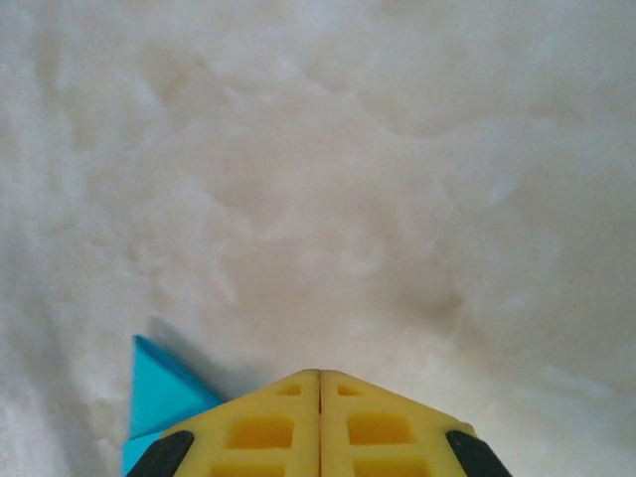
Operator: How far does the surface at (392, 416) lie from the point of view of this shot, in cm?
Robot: 7.0 centimetres.
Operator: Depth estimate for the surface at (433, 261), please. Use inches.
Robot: 4.2 inches.
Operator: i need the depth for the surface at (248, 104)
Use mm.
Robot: 142 millimetres.
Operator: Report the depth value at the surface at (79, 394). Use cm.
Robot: 24.1 centimetres.
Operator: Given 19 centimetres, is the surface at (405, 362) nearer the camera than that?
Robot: Yes.
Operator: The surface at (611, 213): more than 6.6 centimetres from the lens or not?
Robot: Yes.
